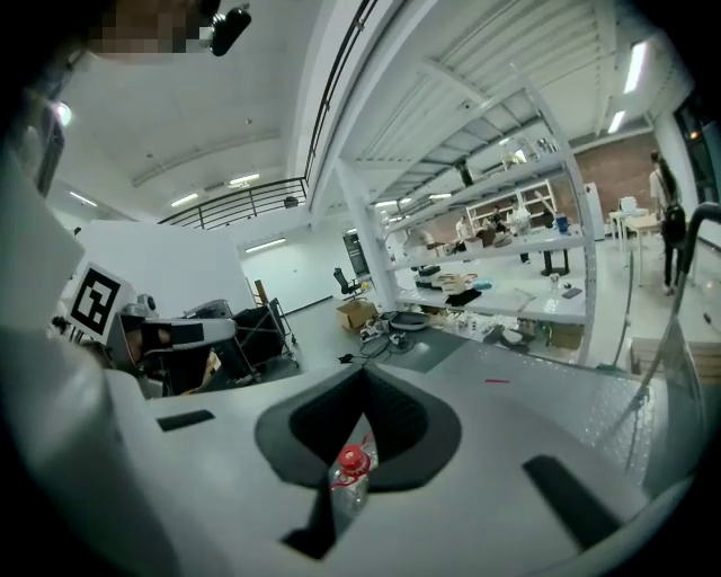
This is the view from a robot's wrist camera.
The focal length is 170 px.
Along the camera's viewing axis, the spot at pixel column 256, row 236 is 4.19 metres out.
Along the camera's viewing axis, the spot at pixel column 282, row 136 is 4.31 metres out.
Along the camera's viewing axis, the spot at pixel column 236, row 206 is 3.69 metres out.
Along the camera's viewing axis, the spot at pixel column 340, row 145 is 1.77 metres out.
